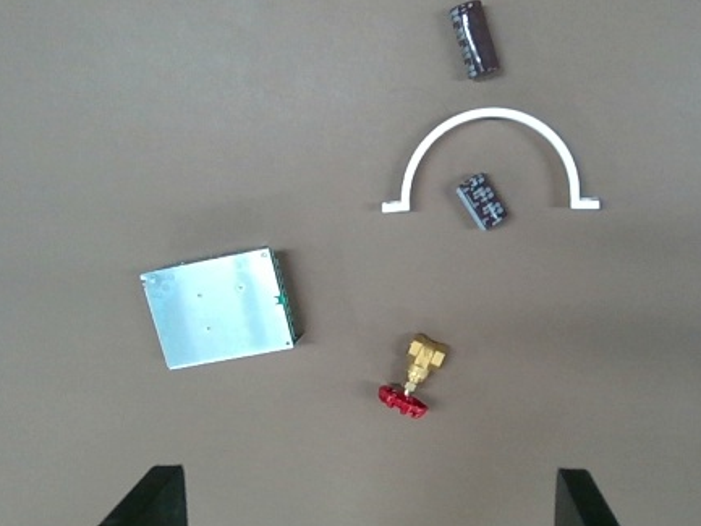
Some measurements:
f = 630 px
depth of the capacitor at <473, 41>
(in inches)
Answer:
About 21 in
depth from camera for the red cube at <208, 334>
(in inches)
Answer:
I don't see any red cube in this image.
